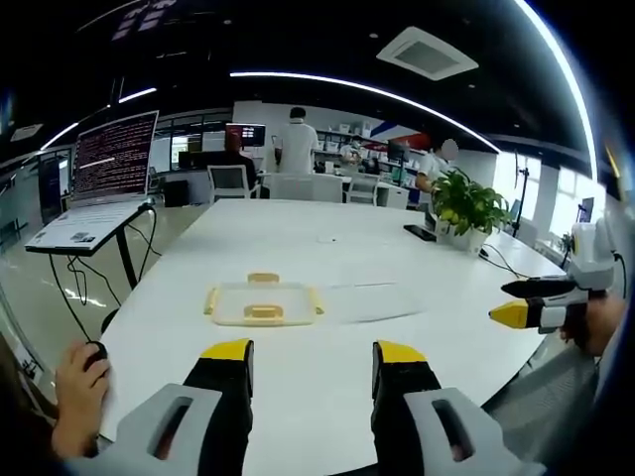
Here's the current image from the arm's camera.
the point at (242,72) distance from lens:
2960 mm
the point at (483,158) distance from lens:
4198 mm
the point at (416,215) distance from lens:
1225 mm
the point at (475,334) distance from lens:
295 mm
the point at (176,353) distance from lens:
221 mm
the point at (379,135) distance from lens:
5530 mm
